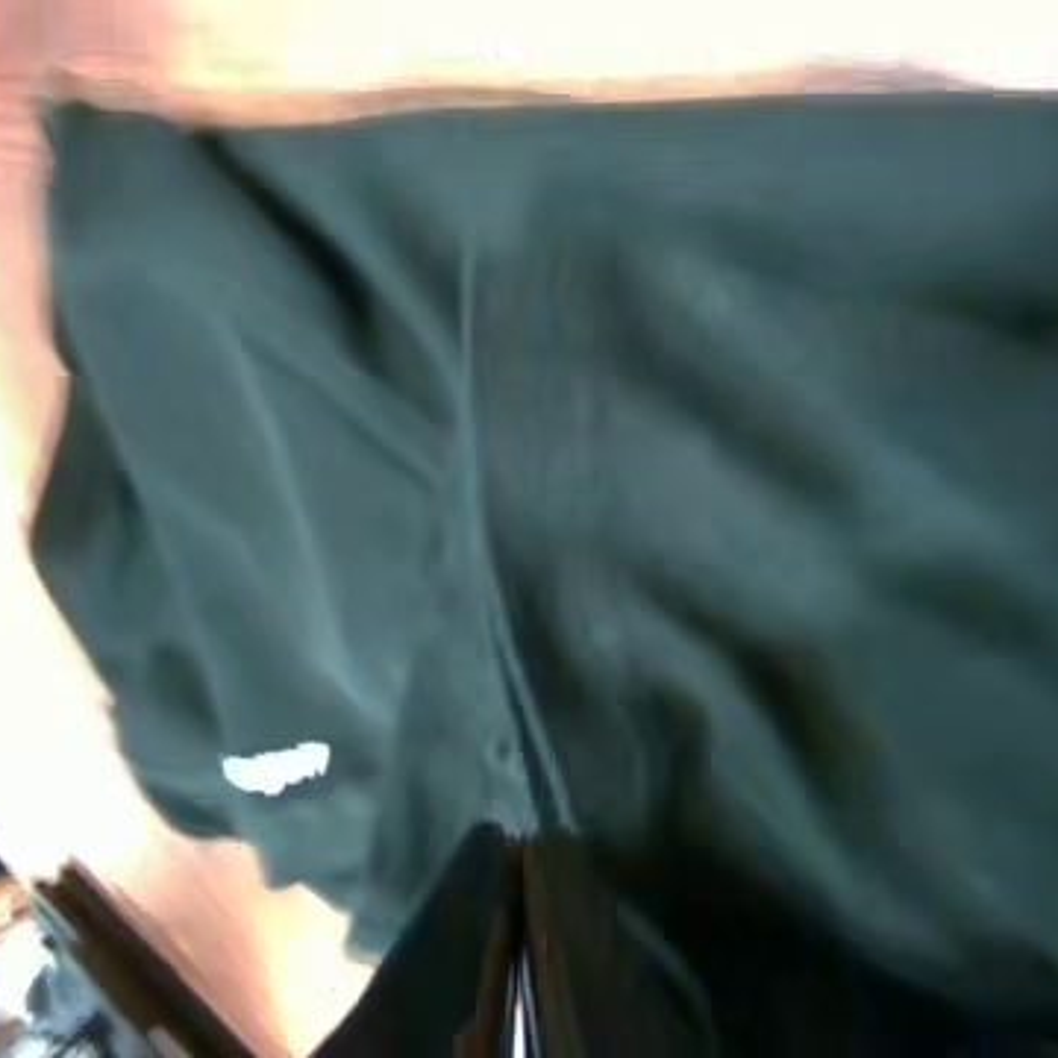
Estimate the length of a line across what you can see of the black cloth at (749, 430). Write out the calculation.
Physical size ≈ 13.2 cm
Edge pixels: (749, 104), (749, 886)
Size in pixels = 886 − 104 = 782 px
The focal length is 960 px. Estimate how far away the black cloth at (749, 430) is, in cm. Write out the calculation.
Distance from the camera = focal length × physical size ÷ size in pixels = 960 × 13.2 ÷ 782 = 16.2 cm
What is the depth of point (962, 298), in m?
0.14
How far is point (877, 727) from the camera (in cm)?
15.2
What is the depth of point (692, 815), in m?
0.17
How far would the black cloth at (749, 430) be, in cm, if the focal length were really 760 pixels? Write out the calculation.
Distance from the camera = focal length × physical size ÷ size in pixels = 760 × 13.2 ÷ 782 = 12.8 cm
